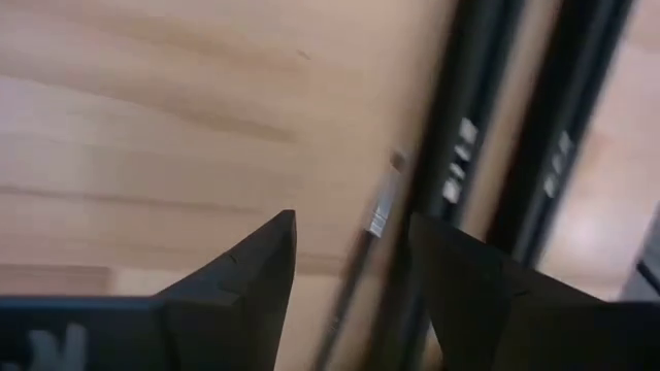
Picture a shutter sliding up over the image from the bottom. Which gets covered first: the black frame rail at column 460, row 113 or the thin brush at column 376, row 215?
The thin brush
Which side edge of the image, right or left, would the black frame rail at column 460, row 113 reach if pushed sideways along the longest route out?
Left
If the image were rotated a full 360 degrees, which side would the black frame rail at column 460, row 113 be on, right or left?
Right
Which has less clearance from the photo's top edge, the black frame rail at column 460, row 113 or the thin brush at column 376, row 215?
The black frame rail
